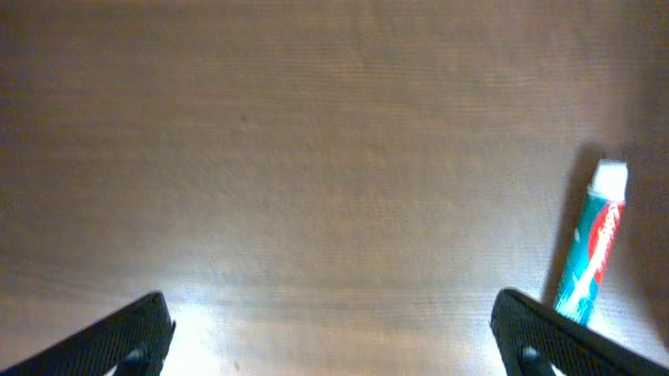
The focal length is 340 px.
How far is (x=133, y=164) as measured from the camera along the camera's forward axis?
1.007 ft

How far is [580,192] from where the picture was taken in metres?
0.262

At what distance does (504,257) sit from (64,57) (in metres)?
0.416

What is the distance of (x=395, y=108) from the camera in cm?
26.8

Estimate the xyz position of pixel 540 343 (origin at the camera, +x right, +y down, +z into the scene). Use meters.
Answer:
(0.046, 0.034, 0.075)

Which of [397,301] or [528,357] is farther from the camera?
[397,301]

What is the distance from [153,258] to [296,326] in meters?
0.152

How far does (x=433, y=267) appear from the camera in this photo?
11.40 inches

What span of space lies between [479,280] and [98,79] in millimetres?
373

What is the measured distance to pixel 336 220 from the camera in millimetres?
293

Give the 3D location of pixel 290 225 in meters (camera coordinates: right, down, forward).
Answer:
(-0.039, 0.032, 0.298)

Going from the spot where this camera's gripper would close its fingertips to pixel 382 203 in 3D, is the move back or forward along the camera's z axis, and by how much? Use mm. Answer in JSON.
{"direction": "forward", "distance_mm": 189}

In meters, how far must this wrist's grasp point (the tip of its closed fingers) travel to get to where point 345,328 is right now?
0.236

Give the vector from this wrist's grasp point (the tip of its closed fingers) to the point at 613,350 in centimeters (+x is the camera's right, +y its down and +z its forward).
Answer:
(5.1, -0.4, -3.4)

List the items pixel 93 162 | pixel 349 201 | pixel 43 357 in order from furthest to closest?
pixel 93 162, pixel 349 201, pixel 43 357

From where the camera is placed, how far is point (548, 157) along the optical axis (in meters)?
0.260

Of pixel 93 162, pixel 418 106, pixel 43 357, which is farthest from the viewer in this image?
pixel 93 162

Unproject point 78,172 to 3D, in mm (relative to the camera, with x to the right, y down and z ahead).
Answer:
(-241, -15, 316)

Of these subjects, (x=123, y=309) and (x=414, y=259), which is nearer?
(x=123, y=309)

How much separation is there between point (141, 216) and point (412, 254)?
0.250 meters

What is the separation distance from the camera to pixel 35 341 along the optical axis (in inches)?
14.22

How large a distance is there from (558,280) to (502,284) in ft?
0.146

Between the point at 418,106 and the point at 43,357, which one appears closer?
the point at 43,357

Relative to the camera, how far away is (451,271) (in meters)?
0.288

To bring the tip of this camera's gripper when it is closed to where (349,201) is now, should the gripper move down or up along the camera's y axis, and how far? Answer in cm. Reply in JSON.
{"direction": "up", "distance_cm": 2.3}

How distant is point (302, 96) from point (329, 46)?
4.4 centimetres

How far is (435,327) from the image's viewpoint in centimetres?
30.0
